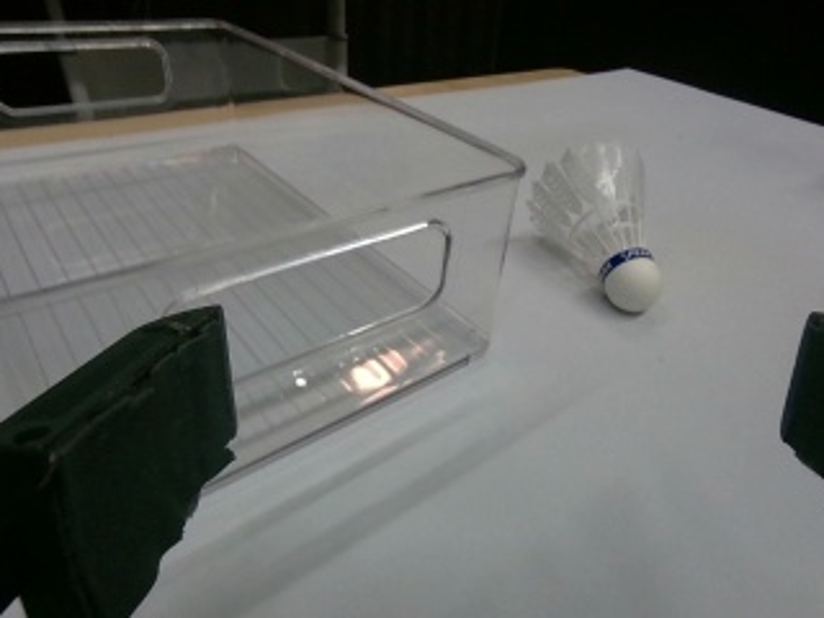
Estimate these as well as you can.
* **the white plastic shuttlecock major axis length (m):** 0.072
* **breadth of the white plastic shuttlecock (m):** 0.049
